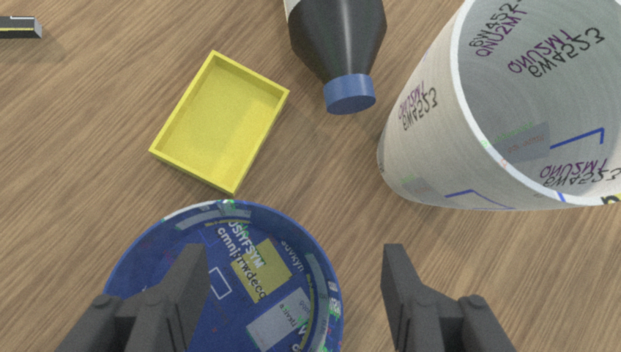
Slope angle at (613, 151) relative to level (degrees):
86°
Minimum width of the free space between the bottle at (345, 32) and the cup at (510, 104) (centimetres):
1.1 cm
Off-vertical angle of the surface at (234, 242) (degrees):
90°
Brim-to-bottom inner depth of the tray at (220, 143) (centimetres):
1.3 cm
